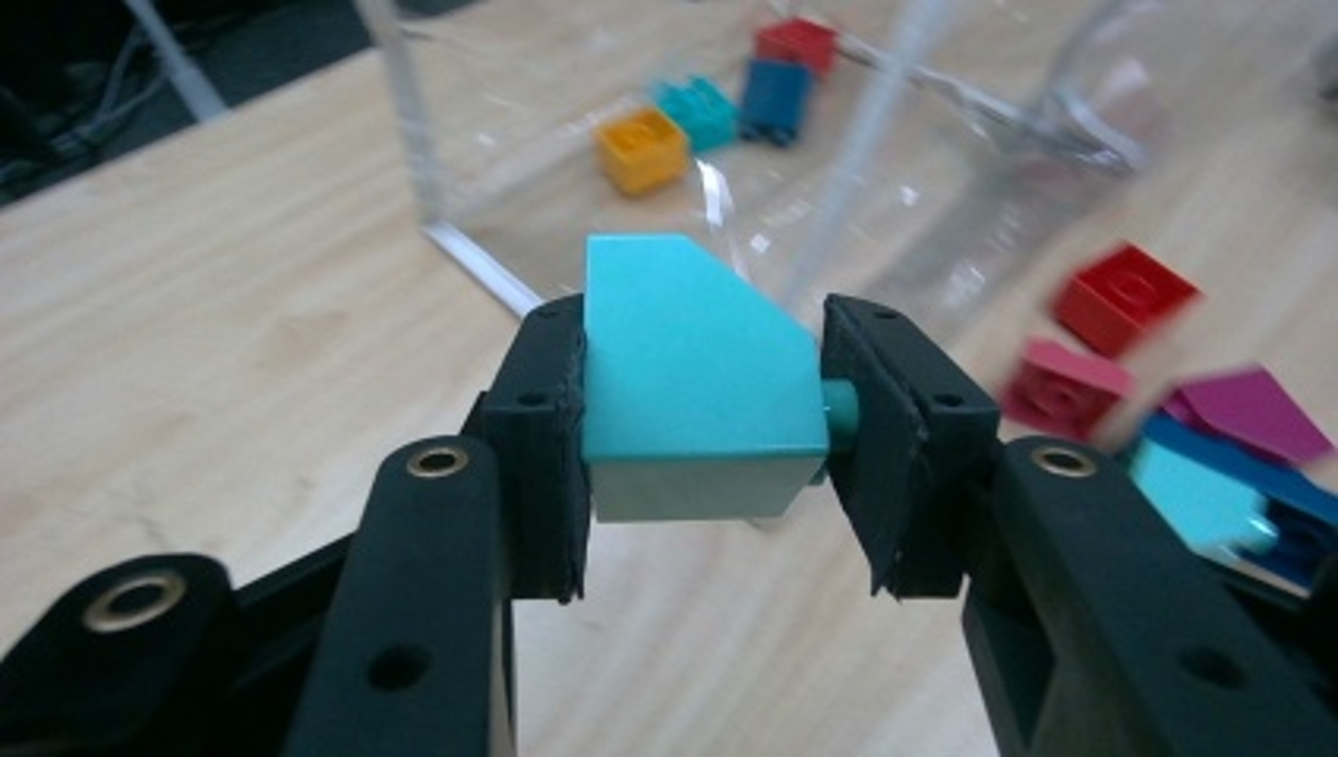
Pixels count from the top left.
Suppose a leash fixed at the camera lets a toy go as far as the teal block @ 1210,506 at most. Could the toy get to the blue block @ 777,86?
Answer: no
Would a rightward swipe starting at the teal block @ 1210,506, as seen by the camera, head toward the blue block @ 777,86?
Answer: no
A tool is carried from the blue block @ 777,86 straight over to the teal block @ 1210,506. Does it head right or left in the picture?
Answer: right
If something moved straight from the lens to each object at the same pace, which trip, to the teal block @ 1210,506 or the blue block @ 777,86, would be quicker?
Answer: the teal block
